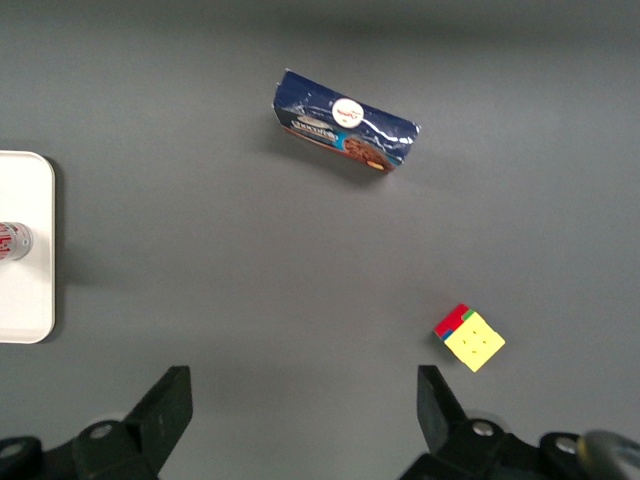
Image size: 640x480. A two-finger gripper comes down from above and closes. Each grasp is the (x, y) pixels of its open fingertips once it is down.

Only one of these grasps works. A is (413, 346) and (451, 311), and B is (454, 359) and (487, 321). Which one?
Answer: B

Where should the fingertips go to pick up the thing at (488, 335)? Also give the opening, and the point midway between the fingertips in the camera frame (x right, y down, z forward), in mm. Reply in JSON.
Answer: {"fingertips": [[445, 351], [486, 319]], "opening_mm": 70, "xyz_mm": [192, 129, 521]}

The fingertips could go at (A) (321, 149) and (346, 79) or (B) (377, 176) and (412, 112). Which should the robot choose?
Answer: A

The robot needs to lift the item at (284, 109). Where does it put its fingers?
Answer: [[331, 153], [359, 86]]

